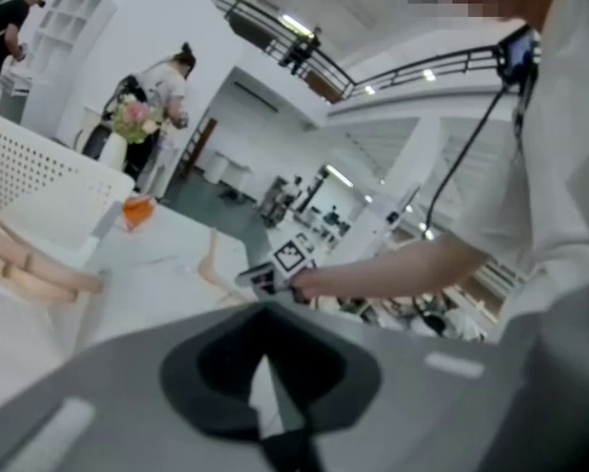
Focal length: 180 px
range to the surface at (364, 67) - 3.209 m
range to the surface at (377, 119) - 2.026 m
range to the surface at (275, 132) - 3.848 m
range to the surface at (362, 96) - 2.345 m
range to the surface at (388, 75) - 2.388 m
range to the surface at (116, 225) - 0.348 m
